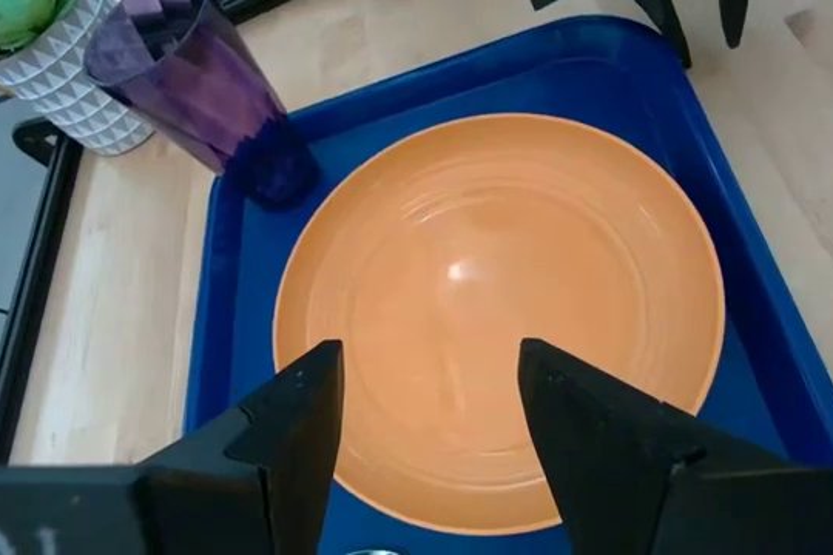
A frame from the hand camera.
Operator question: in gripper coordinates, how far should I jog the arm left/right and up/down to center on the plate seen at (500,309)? To center the plate seen at (500,309) on the tool axis, the gripper moves 54 millimeters to the right and 60 millimeters down.
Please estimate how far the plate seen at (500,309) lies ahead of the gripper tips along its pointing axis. Ignoring sideways offset, the plate seen at (500,309) is ahead of the fingertips along the gripper's axis by 175 millimeters.
